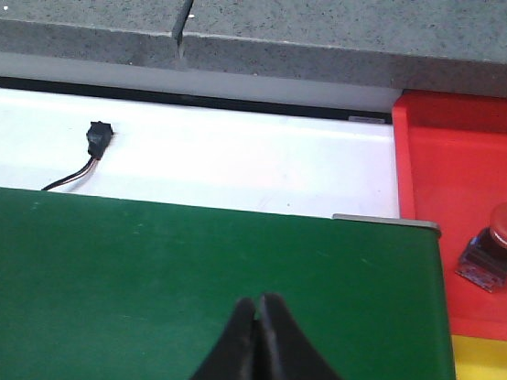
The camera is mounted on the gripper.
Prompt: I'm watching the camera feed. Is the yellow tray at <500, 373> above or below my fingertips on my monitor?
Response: In the photo, the yellow tray at <500, 373> is below the fingertips.

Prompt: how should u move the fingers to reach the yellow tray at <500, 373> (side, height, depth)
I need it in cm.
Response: 17.9 centimeters right, 16.3 centimeters down and 17.9 centimeters forward, relative to the hand.

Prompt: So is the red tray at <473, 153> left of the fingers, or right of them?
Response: For the red tray at <473, 153>, it's right.

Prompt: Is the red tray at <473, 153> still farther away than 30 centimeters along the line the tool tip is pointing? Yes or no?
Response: yes

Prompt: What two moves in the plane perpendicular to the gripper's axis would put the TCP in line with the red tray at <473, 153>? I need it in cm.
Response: The in-plane displacement from the gripper axis to the red tray at <473, 153> amounts to 21.8 centimeters right and 3.8 centimeters down.

